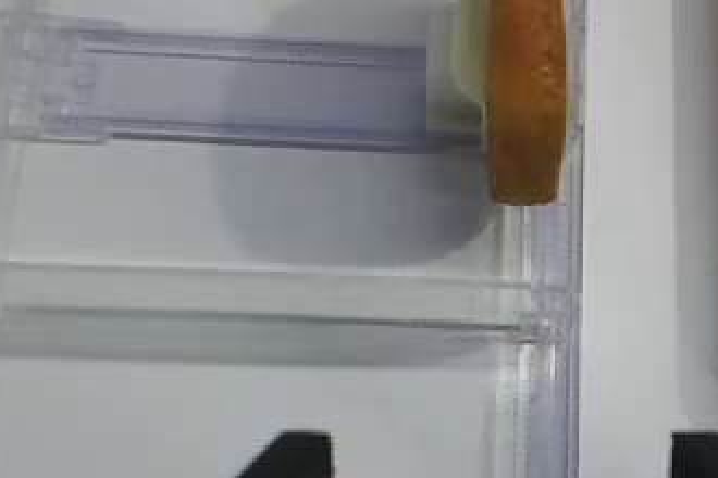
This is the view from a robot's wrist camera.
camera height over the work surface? Around 12.6 inches
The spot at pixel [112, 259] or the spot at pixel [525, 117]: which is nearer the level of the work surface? The spot at pixel [112, 259]
